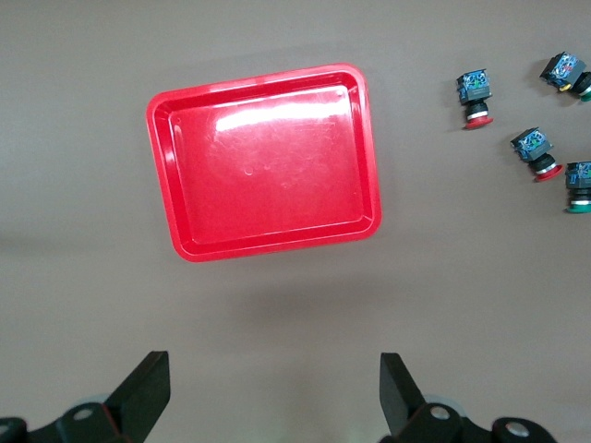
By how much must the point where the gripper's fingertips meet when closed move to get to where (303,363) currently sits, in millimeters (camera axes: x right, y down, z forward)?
(19, 179, 461)

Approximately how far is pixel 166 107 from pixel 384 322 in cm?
49.3

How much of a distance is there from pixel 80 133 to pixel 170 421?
0.525 m

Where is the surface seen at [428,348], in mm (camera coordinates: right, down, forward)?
(226, 213, 616)

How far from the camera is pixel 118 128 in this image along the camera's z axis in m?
0.563

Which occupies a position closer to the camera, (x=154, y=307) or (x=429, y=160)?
(x=429, y=160)

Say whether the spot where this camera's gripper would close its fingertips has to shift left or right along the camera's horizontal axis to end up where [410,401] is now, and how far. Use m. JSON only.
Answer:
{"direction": "right", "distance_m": 0.046}

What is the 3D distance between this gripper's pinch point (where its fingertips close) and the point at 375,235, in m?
0.444

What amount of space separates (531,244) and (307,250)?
0.369 meters

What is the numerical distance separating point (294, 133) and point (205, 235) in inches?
8.63

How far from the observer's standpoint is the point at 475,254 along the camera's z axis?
1.925 feet

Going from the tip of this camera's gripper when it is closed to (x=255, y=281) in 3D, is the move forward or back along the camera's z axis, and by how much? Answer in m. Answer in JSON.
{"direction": "forward", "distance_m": 0.437}

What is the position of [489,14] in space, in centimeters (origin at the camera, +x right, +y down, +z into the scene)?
(28.4, -31.4, 52.6)

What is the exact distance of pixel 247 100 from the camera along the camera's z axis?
54.9 centimetres

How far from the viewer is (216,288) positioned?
0.605 metres

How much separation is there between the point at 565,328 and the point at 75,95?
0.892m

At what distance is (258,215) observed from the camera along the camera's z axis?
581mm

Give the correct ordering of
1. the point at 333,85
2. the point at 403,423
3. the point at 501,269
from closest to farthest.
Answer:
the point at 403,423 → the point at 333,85 → the point at 501,269

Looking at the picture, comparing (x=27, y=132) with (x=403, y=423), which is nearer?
(x=403, y=423)

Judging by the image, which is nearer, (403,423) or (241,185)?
(403,423)

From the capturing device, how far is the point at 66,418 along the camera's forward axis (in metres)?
0.102

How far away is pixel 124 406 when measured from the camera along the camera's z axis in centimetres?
11.4

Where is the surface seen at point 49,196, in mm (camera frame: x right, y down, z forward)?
(-409, -48, 583)

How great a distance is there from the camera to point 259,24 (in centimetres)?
53.3

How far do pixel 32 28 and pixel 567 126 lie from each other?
83.5cm

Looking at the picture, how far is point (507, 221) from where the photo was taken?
577 mm

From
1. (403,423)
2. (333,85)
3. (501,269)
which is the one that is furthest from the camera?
(501,269)
